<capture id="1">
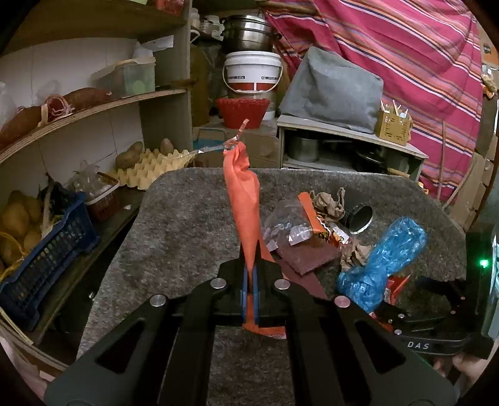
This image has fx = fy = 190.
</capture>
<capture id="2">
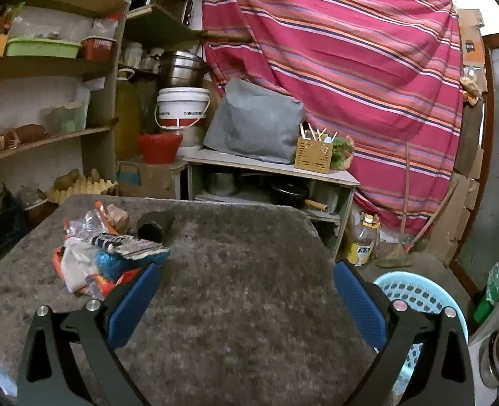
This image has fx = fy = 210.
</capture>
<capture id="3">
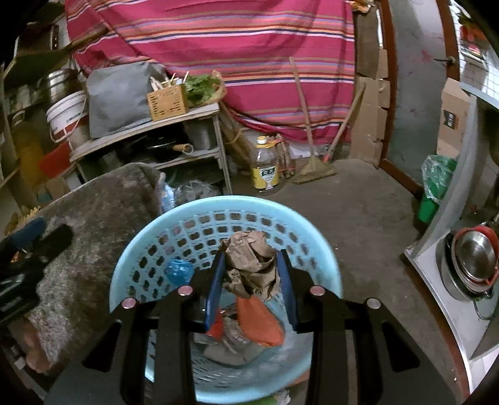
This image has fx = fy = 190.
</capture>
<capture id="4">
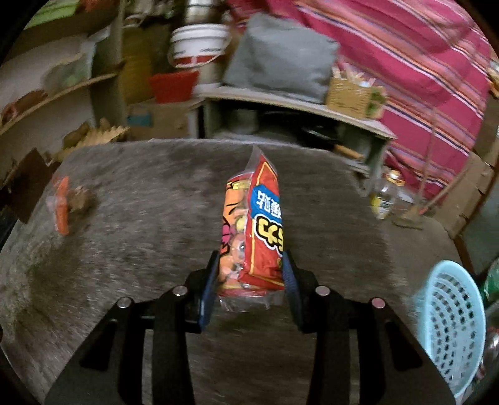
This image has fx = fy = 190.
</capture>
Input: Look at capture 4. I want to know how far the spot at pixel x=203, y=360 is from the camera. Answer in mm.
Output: About 118 millimetres from the camera.
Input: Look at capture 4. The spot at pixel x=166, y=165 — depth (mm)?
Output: The spot at pixel x=166, y=165 sits about 324 millimetres away.
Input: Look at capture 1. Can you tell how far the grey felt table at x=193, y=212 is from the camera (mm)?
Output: It's about 321 millimetres away.
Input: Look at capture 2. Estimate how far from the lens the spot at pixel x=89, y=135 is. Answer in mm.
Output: The camera is 789 millimetres from the spot at pixel x=89, y=135.
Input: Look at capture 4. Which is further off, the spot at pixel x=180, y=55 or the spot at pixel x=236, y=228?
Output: The spot at pixel x=180, y=55 is deeper.
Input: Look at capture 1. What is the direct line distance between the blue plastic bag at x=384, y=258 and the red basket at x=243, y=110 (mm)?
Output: About 711 millimetres apart.
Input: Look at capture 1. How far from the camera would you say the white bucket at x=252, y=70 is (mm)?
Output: It's about 780 millimetres away.
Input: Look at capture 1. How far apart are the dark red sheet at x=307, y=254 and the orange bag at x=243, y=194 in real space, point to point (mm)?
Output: Around 154 millimetres.
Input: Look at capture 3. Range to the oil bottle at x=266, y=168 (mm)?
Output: Estimated at 1031 millimetres.
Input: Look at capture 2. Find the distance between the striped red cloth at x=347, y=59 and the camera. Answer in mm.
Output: I'd estimate 905 millimetres.
